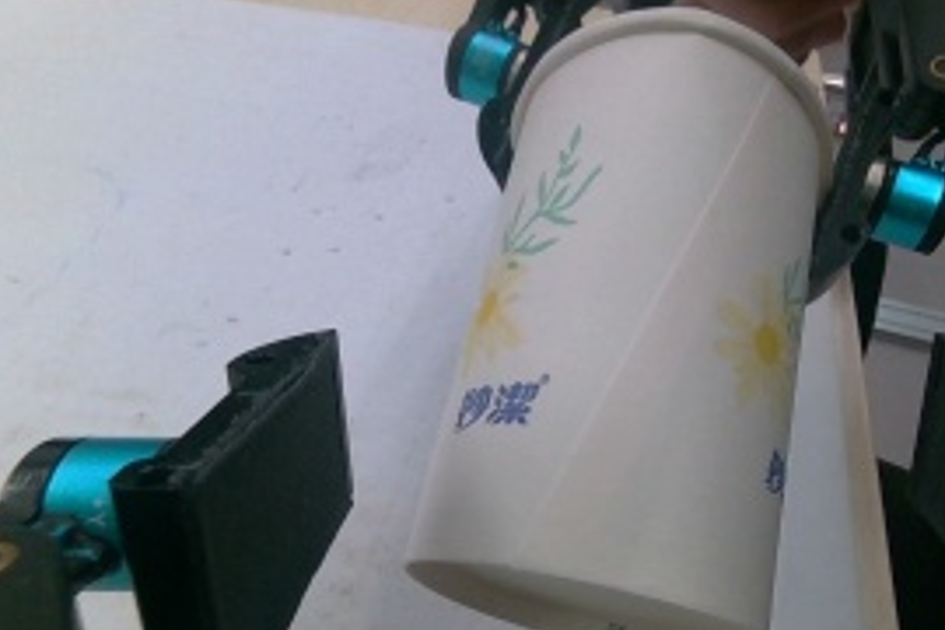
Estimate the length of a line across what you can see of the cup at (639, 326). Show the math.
Actual size ≈ 4.4 cm
Endpoints: (479, 306), (798, 347)
Size in the image = √((798 - 479)² + (347 - 306)²) = 322 px
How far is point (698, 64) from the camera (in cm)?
10.8
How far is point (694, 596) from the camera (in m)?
0.081
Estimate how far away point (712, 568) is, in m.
0.083
